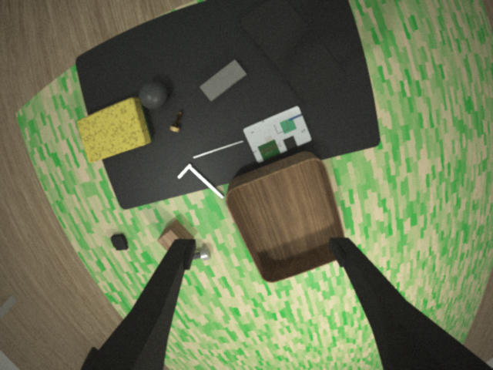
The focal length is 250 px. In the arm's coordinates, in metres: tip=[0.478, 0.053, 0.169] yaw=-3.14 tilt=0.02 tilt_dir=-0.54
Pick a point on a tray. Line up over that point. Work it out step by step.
Tray: at (286, 216)
Spot straight below the gripper: (252, 145)
Gap right in the image ≈ 0.056 m
Gap up in the image ≈ -0.110 m
Image right, in the arm's axes = (cos(yaw), sin(yaw)) = (cos(-3.14), sin(-3.14)) = (-1.000, -0.002)
Image up, in the arm's axes = (-sin(yaw), cos(yaw)) = (0.002, -1.000)
Move = gap right × image right + gap up × image up = 0.056 × (-1.000, -0.002) + (-0.110) × (0.002, -1.000) = (-0.056, 0.110) m
Target = tip + move = (0.478, 0.053) + (-0.056, 0.110) = (0.422, 0.163) m
Distance to move = √((-0.056)² + 0.110²) = 0.123 m
Already lined up (within 0.02 m)? 0.123 ≥ 0.02, so no
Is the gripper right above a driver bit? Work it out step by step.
Driver bit: at (218, 149)
Spot straight below the gripper: (252, 145)
Gap right in the image ≈ -0.048 m
Gap up in the image ≈ -0.005 m
Image right, in the arm's axes = (cos(yaw), sin(yaw)) = (cos(-3.14), sin(-3.14)) = (-1.000, -0.002)
Image up, in the arm's axes = (-sin(yaw), cos(yaw)) = (0.002, -1.000)
Move = gap right × image right + gap up × image up = -0.048 × (-1.000, -0.002) + (-0.005) × (0.002, -1.000) = (0.048, 0.005) m
Target = tip + move = (0.478, 0.053) + (0.048, 0.005) = (0.526, 0.058) m
Distance to move = √(0.048² + 0.005²) = 0.048 m
Lined up (within 0.02 m)? 0.048 ≥ 0.02, so no
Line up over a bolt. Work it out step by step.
Bolt: at (176, 123)
Spot straight below the gripper: (252, 145)
Gap right in the image ≈ -0.108 m
Gap up in the image ≈ 0.034 m
Image right, in the arm's axes = (cos(yaw), sin(yaw)) = (cos(-3.14), sin(-3.14)) = (-1.000, -0.002)
Image up, in the arm's axes = (-sin(yaw), cos(yaw)) = (0.002, -1.000)
Move = gap right × image right + gap up × image up = -0.108 × (-1.000, -0.002) + 0.034 × (0.002, -1.000) = (0.108, -0.034) m
Target = tip + move = (0.478, 0.053) + (0.108, -0.034) = (0.586, 0.019) m
Distance to move = √(0.108² + (-0.034)²) = 0.113 m
Already lined up (within 0.02 m)? 0.113 ≥ 0.02, so no
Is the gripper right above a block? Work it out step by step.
Block: at (223, 80)
Spot straight below the gripper: (252, 145)
Gap right in the image ≈ -0.040 m
Gap up in the image ≈ 0.092 m
Image right, in the arm's axes = (cos(yaw), sin(yaw)) = (cos(-3.14), sin(-3.14)) = (-1.000, -0.002)
Image up, in the arm's axes = (-sin(yaw), cos(yaw)) = (0.002, -1.000)
Move = gap right × image right + gap up × image up = -0.040 × (-1.000, -0.002) + 0.092 × (0.002, -1.000) = (0.040, -0.092) m
Target = tip + move = (0.478, 0.053) + (0.040, -0.092) = (0.518, -0.039) m
Distance to move = √(0.040² + (-0.092)²) = 0.100 m
Lined up (within 0.02 m)? 0.100 ≥ 0.02, so no
